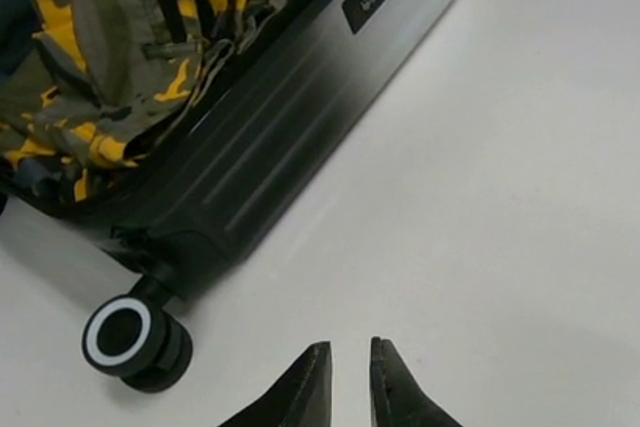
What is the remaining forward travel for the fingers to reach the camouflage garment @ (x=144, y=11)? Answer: Something like 0.367 m.
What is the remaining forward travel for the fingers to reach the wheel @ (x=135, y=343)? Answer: Something like 0.132 m.
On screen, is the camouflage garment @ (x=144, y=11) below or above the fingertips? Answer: In the photo, the camouflage garment @ (x=144, y=11) is above the fingertips.
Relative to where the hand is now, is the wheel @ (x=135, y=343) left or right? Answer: Should be left.
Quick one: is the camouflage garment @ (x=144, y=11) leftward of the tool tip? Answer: Yes.
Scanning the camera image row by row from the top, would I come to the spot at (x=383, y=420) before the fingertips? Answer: No.
